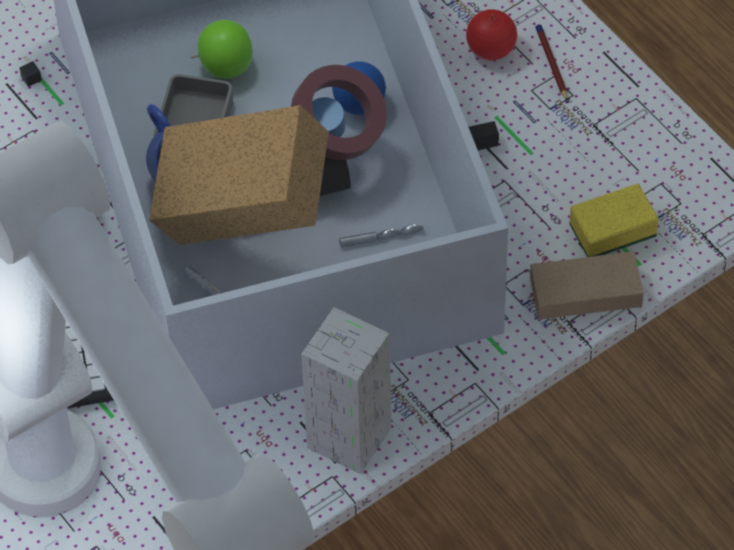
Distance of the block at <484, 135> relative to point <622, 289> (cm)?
28

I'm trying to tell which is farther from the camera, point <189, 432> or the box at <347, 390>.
box at <347, 390>

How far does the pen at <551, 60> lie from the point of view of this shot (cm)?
396

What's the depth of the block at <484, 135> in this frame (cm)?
388

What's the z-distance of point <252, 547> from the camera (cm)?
296

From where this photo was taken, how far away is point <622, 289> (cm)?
374

